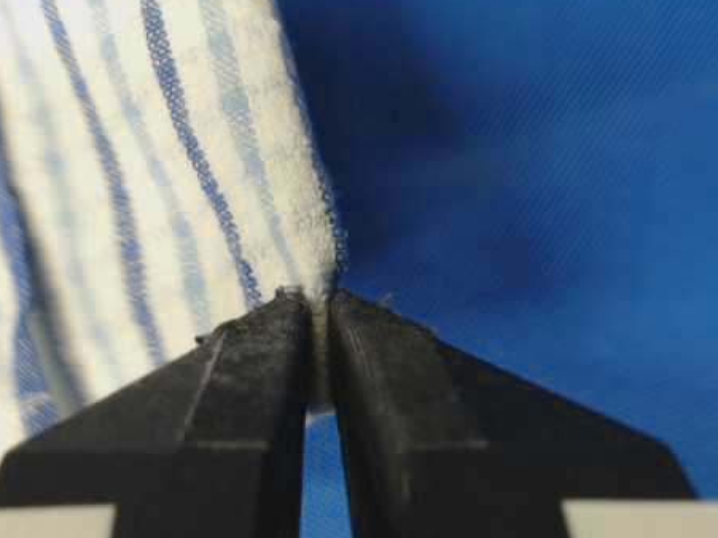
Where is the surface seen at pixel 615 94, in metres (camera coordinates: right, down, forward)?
(0.052, -0.036, 0.215)

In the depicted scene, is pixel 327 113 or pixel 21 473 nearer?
pixel 21 473

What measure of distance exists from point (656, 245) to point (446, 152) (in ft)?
0.155

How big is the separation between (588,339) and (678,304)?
0.064 ft

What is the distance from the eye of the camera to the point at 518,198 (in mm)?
219

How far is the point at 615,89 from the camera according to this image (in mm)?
215

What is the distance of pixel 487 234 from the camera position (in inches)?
8.67

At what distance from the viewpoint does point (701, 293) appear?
21.8 centimetres

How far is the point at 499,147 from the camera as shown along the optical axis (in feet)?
0.716

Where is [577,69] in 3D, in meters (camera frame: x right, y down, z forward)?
(0.044, -0.041, 0.215)

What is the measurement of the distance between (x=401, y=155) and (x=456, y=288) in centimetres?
3.1

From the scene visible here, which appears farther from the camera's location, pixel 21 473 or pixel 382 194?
pixel 382 194

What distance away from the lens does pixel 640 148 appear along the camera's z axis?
216 mm

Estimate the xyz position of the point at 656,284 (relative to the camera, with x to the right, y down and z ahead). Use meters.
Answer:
(0.061, 0.003, 0.218)

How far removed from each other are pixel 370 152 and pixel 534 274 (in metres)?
0.043

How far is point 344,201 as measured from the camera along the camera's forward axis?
0.222m

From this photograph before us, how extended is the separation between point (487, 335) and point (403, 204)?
33 millimetres

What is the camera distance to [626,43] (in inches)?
8.43

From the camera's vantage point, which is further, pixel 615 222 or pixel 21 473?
pixel 615 222

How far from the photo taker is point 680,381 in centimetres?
21.9

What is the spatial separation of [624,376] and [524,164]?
49mm
